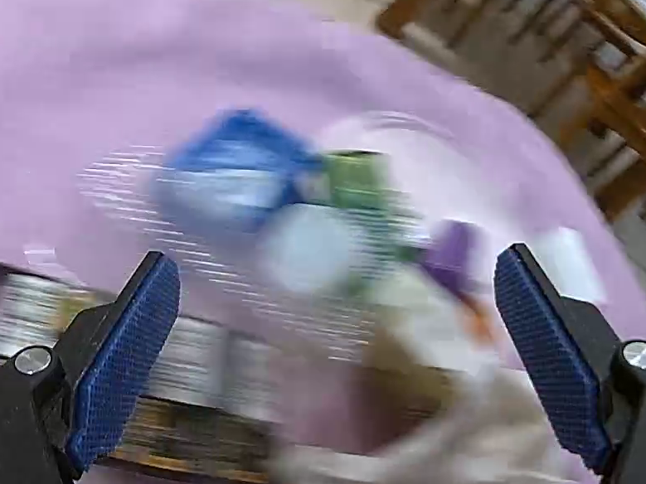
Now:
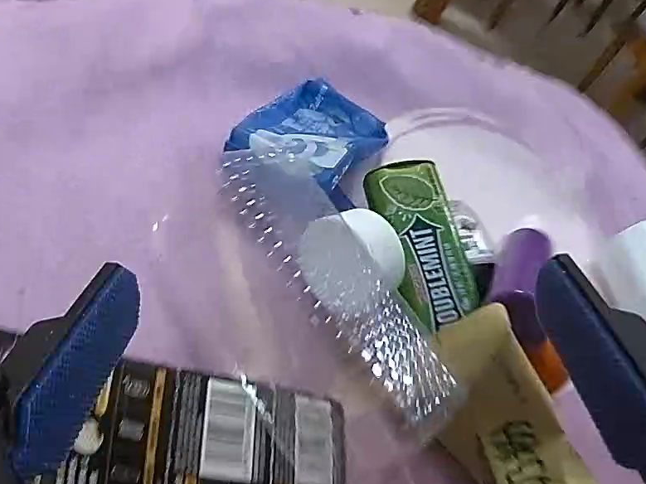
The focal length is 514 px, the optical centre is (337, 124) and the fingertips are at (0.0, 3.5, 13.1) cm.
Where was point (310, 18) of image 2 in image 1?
[283, 20]
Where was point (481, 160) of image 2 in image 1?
[422, 160]
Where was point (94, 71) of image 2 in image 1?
[82, 51]
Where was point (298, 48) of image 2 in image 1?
[269, 46]
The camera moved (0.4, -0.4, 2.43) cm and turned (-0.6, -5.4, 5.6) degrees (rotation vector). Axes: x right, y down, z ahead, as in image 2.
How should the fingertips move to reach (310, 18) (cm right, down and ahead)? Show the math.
Match in image 1: (283, 20)
Lens distortion: too large to triangulate
Depth by eye: about 28.1 cm
Right of the camera = (x - centre x) * depth / focal length = (310 - 337) * 28.1 / 514 = -1.5 cm
Down from the camera = (y - centre y) * depth / focal length = (18 - 124) * 28.1 / 514 = -5.8 cm
From the fingertips = (right, down, depth) - fingertips = (-1.5, -5.8, 28.1) - (0.0, 3.5, 13.1) = (-1.5, -9.3, 15.0) cm
Between the fingers? no
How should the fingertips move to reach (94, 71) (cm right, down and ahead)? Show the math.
Match in image 1: (82, 51)
Lens distortion: too large to triangulate
Depth by eye: about 21.0 cm
Right of the camera: about -10.8 cm
Down from the camera: about -2.4 cm
From the fingertips = (right, down, depth) - fingertips = (-10.8, -2.4, 21.0) - (0.0, 3.5, 13.1) = (-10.8, -5.9, 7.9) cm
Between the fingers? no
